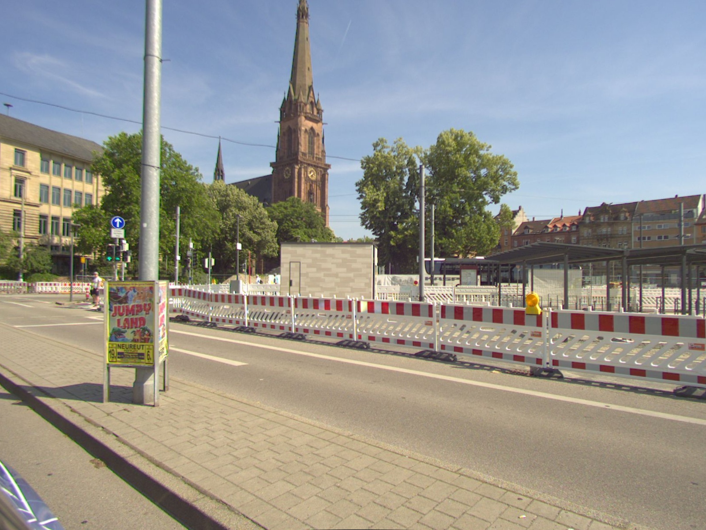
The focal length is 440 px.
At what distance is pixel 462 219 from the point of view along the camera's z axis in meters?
58.7

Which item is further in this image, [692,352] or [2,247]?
[2,247]

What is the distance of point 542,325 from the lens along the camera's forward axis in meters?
7.22

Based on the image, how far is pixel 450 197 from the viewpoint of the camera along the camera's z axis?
54426 millimetres

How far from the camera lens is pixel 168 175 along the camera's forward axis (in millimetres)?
57928

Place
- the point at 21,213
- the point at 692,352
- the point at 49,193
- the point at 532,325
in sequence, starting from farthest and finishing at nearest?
the point at 49,193 → the point at 21,213 → the point at 692,352 → the point at 532,325

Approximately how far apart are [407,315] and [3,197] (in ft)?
229

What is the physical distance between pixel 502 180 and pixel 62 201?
6409 cm

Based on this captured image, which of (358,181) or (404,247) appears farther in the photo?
(358,181)

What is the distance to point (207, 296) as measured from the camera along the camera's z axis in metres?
14.7

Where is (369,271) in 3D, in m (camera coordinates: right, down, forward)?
(0.67, 0.25, 17.18)

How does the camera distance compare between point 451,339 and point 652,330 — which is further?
point 451,339

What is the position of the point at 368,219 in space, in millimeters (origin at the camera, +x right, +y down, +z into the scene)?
(2082, -5675, 56672)

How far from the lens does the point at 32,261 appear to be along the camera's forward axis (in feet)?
167

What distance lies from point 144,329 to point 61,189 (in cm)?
6727

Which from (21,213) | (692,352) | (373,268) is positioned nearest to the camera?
(692,352)

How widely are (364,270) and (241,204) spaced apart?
54.1 metres

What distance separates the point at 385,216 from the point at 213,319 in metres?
44.1

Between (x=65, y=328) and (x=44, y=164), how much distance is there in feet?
216

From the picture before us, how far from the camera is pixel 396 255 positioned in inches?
2336

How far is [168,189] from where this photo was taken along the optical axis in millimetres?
57928

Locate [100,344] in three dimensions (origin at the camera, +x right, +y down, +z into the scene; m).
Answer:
(-5.48, 1.68, 9.70)

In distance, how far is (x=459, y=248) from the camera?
2040 inches
